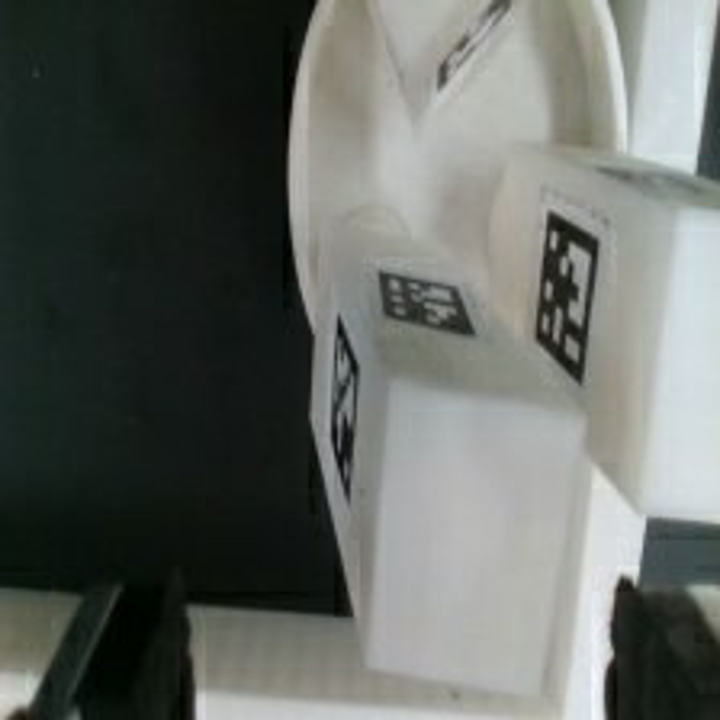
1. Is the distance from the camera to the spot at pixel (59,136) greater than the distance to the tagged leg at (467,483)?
Yes.
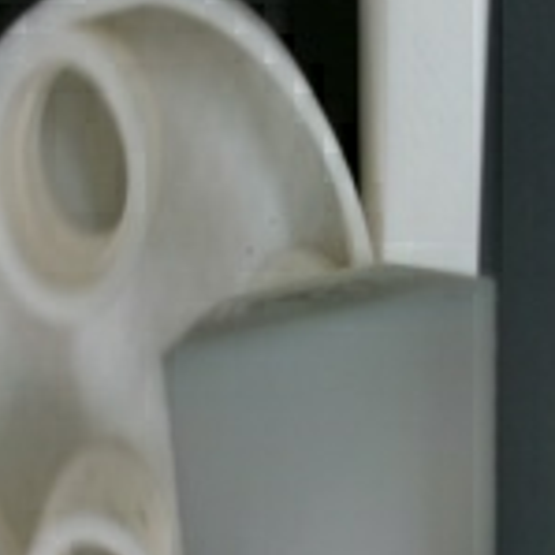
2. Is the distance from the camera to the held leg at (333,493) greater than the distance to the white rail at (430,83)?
No.
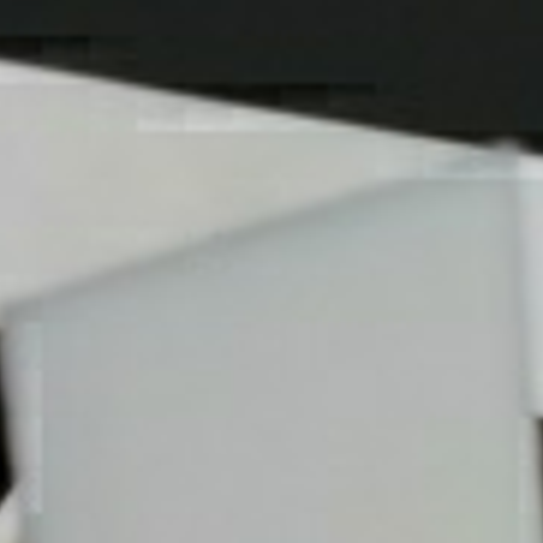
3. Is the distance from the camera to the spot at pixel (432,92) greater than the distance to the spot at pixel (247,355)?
Yes.
